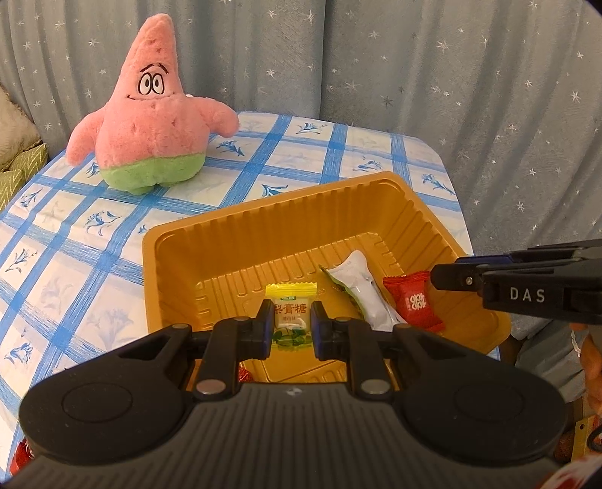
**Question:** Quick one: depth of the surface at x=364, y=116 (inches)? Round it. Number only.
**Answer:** 24

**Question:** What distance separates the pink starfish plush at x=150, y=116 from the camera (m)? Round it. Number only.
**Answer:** 0.28

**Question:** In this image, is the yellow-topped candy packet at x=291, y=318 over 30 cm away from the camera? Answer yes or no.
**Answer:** no

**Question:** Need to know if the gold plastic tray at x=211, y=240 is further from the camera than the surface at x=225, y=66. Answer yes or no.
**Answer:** no

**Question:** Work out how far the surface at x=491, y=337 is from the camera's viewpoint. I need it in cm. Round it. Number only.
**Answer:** 18

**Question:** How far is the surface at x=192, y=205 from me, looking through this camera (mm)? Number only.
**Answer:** 353

